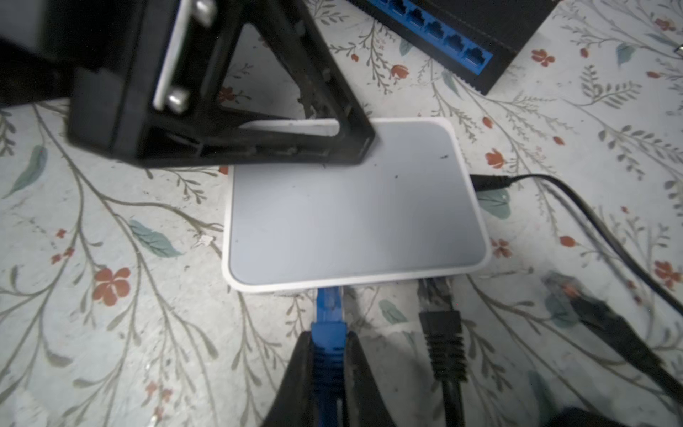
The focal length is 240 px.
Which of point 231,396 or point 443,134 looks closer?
point 231,396

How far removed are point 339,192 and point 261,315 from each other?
0.059 metres

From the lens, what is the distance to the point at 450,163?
108 millimetres

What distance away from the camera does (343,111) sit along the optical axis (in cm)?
9.3

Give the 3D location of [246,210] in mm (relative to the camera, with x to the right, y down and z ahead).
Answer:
(-34, 1, 99)

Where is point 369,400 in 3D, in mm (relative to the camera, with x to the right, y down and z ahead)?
(10, 46, 60)

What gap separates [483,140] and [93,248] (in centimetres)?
20.6

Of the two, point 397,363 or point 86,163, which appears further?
point 86,163

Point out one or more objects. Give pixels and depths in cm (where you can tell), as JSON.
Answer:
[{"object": "white switch", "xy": [350, 206], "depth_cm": 9.9}, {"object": "table", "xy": [111, 185], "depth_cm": 11.6}, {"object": "black switch", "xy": [509, 29], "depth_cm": 13.7}, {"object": "blue plug", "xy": [327, 314], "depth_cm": 8.8}, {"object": "black plug", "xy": [440, 325]}]

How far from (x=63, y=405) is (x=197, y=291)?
54mm

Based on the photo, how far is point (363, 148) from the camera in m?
0.103

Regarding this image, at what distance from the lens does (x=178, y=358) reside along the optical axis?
94mm

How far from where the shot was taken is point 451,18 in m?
0.140

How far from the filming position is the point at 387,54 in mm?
162

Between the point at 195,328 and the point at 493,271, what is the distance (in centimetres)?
13.6

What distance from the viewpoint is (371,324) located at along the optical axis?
0.339 feet

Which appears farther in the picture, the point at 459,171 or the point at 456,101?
the point at 456,101

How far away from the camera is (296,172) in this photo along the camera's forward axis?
10.6cm
